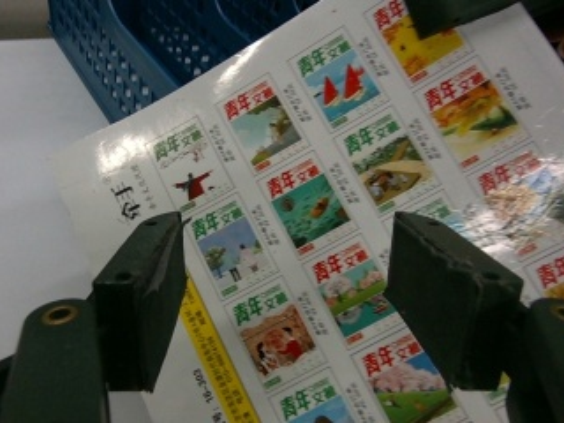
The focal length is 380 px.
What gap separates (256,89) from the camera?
0.164 m

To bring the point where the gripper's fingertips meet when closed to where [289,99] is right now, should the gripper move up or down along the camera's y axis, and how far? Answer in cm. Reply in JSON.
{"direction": "up", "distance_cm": 5.5}

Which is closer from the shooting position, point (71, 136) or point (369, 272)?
point (369, 272)

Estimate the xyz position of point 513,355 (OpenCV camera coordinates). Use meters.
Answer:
(0.040, 0.025, 0.069)

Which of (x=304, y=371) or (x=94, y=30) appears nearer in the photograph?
(x=304, y=371)

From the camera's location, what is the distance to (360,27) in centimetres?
15.5

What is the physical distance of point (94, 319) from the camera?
0.207 ft

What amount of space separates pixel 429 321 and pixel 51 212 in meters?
0.233

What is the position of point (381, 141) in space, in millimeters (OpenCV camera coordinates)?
(39, -28, 155)

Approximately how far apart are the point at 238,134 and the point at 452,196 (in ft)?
0.292

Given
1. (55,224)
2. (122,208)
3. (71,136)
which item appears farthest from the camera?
(71,136)

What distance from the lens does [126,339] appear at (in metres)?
0.067

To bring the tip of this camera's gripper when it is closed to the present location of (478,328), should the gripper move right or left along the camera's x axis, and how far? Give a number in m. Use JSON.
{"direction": "right", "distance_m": 0.034}

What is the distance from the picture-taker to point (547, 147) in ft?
0.470

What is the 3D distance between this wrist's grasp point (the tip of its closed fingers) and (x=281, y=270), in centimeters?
4.9

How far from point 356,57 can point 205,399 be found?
156 mm

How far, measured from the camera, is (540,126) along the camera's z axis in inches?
5.65

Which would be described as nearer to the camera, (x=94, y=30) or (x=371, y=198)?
(x=371, y=198)

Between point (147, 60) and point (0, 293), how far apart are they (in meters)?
0.155

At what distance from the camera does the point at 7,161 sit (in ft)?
0.816

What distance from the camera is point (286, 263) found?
160 mm

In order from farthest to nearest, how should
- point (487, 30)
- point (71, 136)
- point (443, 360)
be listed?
point (71, 136), point (487, 30), point (443, 360)

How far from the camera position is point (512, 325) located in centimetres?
7.0

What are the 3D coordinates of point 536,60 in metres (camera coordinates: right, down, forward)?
(0.091, -0.054, 0.143)

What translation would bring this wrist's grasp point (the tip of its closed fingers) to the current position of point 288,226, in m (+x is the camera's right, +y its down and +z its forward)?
(0.000, -0.001, 0.046)

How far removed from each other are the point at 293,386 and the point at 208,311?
0.047 meters

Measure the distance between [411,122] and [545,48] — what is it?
0.167 ft
